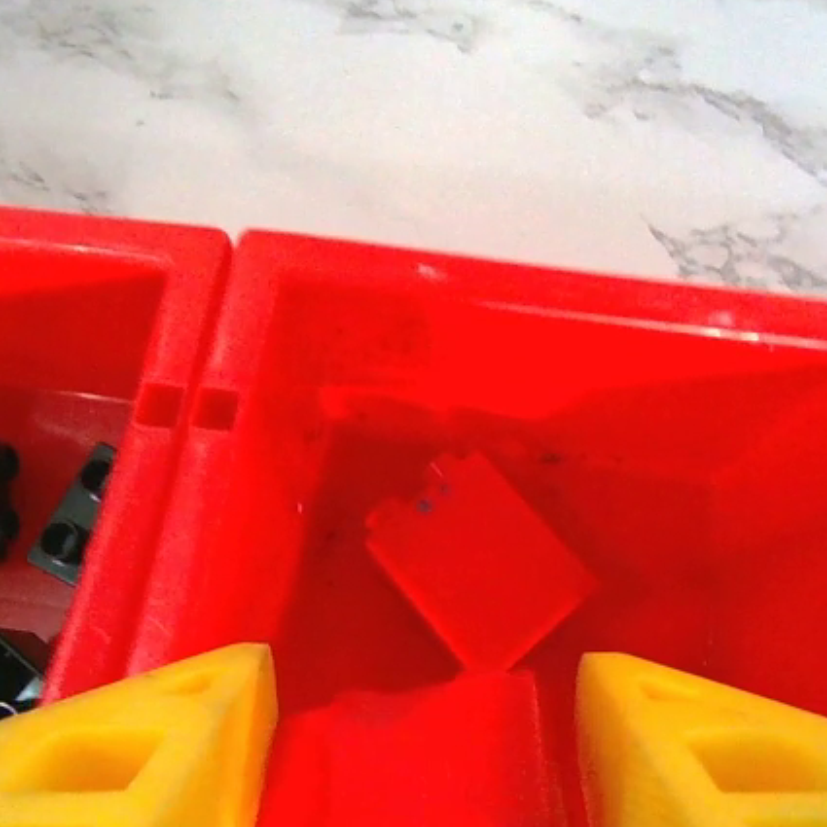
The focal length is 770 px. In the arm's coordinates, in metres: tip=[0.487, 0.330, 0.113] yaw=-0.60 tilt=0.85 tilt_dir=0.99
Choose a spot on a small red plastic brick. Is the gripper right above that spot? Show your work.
Small red plastic brick: pixel (469, 553)
Spot straight below the gripper: (441, 709)
Error right in the picture ≈ 0.006 m
Error up in the picture ≈ 0.030 m
Picture right, in the arm's axes = (cos(yaw), sin(yaw)) = (cos(-0.60), sin(-0.60)) = (0.825, -0.565)
Picture up, in the arm's axes = (-sin(yaw), cos(yaw)) = (0.565, 0.825)
Move = error right · picture right + error up · picture up = 0.006 · (0.825, -0.565) + 0.030 · (0.565, 0.825) = (0.022, 0.021) m
New position = tip + move = (0.487, 0.330) + (0.022, 0.021) = (0.509, 0.351) m
Length of the move = √(0.022² + 0.021²) = 0.030 m
Lined up (within 0.02 m)? 0.030 ≥ 0.02, so no
